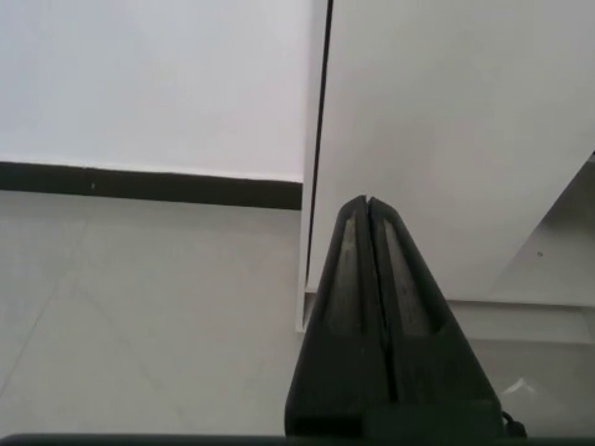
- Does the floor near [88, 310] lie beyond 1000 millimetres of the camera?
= No
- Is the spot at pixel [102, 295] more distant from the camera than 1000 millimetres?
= No
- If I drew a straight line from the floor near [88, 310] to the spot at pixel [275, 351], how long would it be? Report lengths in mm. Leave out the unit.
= 317
